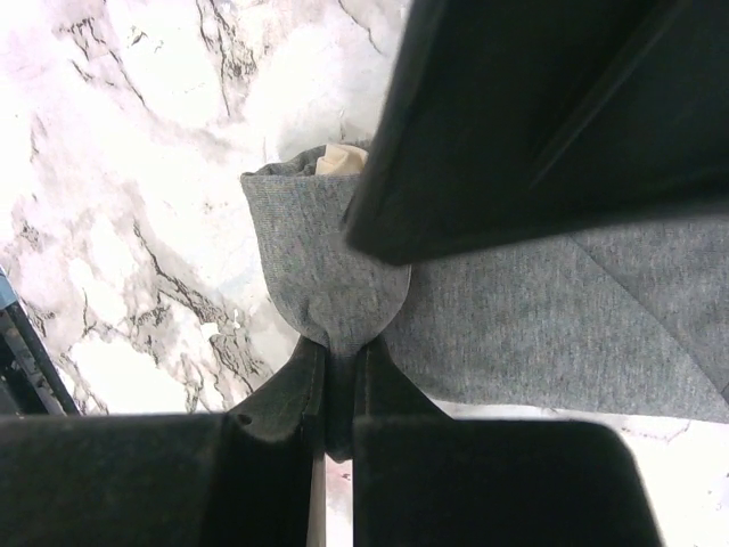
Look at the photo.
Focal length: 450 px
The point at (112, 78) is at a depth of 13.5cm.
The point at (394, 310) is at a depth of 12.3cm.
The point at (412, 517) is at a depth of 2.9cm.
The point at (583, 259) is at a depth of 13.6cm.
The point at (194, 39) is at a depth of 12.9cm.
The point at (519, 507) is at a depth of 3.0cm.
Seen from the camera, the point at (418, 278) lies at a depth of 14.0cm.
